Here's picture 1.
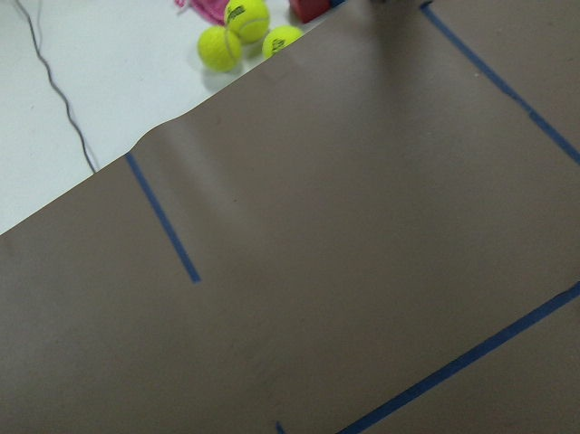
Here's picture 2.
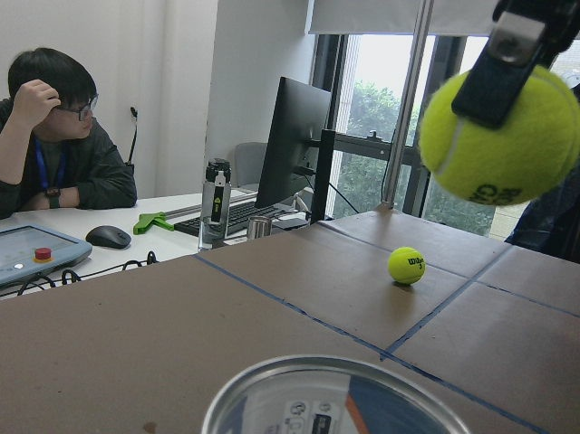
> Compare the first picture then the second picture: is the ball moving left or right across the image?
right
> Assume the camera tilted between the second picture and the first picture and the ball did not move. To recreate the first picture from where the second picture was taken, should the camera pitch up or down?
down
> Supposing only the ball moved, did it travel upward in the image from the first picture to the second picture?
no
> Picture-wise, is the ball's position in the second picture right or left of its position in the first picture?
right
